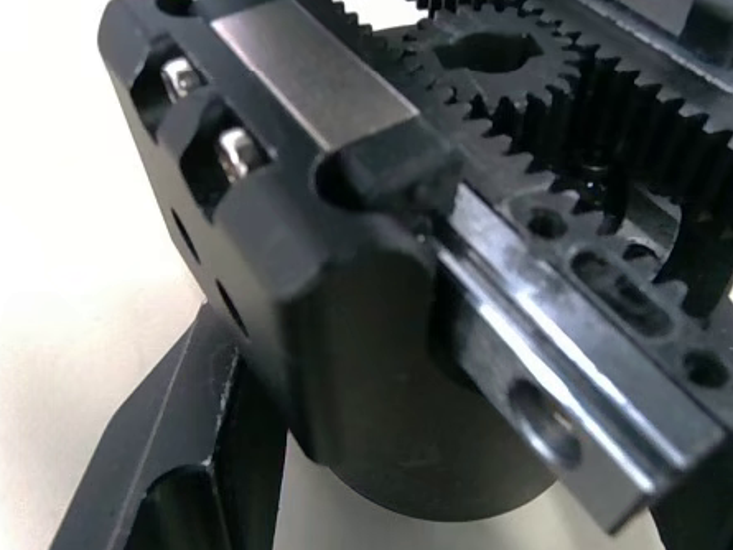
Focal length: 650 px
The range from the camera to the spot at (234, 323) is 6.4 centimeters.
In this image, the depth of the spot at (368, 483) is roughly 8.5 centimeters.
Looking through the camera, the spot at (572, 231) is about 5.2 centimeters away.
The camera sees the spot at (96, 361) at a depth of 10.4 centimeters.
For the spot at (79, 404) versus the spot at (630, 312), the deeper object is the spot at (79, 404).
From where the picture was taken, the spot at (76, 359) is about 10.4 centimeters away.
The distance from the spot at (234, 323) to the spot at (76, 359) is 5.3 centimeters.
